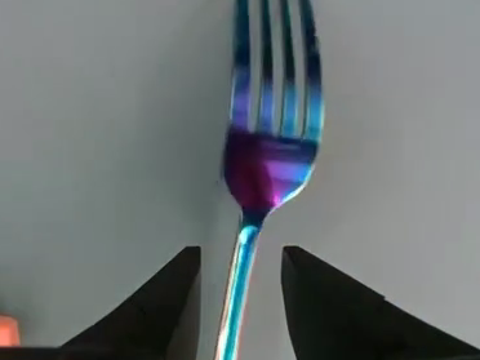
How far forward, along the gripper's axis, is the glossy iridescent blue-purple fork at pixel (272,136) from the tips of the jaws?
0.6 inches
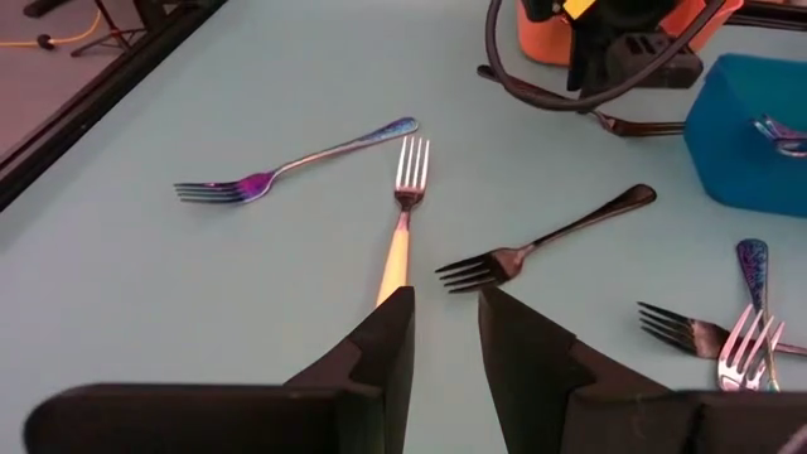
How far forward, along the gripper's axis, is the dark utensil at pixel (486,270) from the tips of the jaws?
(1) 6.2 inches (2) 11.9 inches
1
